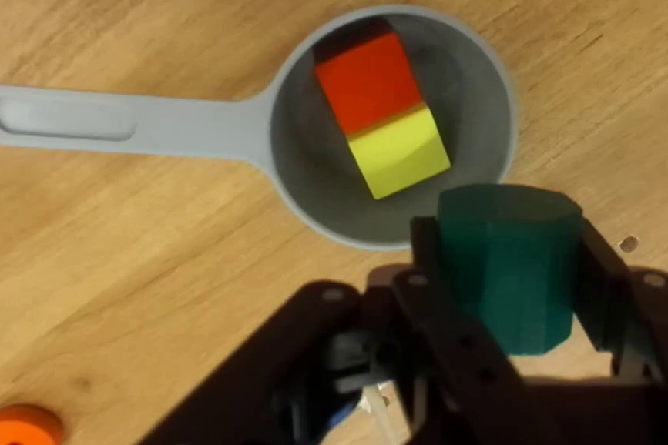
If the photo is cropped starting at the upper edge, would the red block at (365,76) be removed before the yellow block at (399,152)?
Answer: Yes
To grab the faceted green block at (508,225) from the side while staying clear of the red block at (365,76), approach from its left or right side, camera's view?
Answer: Right
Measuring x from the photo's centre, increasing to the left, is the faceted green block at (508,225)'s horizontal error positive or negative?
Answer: Negative
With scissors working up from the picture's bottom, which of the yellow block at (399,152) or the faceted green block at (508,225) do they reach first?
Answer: The faceted green block
